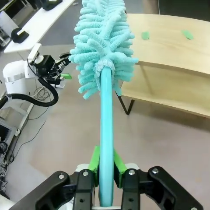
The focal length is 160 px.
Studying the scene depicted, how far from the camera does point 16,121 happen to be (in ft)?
6.690

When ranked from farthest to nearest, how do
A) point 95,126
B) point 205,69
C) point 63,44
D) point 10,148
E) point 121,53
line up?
point 63,44 > point 10,148 > point 95,126 > point 205,69 > point 121,53

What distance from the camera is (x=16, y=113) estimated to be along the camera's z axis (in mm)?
2123

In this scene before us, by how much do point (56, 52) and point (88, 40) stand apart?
8.781 feet

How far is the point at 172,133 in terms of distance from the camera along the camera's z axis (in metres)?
0.568

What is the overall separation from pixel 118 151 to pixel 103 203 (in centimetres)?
51.7

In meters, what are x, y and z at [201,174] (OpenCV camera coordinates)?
(0.352, 0.248, 0.459)

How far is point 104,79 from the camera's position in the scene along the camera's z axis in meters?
0.138

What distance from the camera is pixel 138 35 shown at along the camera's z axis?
0.376 m

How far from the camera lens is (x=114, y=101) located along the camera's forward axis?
713 mm

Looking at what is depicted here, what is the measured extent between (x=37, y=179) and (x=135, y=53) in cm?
174.8

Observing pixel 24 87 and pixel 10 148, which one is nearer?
pixel 24 87

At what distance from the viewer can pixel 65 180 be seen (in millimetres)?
96

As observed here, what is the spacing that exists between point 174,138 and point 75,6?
149.07 inches

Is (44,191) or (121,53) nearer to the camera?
(44,191)

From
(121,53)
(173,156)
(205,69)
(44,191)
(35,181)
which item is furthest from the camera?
(35,181)

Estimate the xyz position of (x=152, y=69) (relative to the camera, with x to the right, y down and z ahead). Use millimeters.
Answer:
(169, -125, 535)

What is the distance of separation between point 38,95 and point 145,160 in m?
1.950

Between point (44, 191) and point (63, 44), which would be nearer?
point (44, 191)

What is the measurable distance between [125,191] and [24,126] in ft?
7.310

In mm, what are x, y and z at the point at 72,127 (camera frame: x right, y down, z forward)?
(-151, 105, 719)

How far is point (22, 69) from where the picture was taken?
0.569 m

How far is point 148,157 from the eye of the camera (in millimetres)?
558
